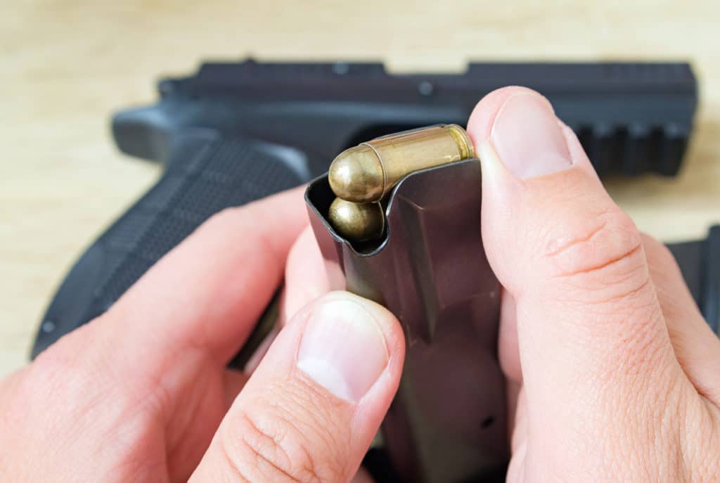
The overall length of the black pistol near 324,121 works out to 19.0 centimeters.
The camera depth at the black pistol near 324,121 is 31.0 centimeters.
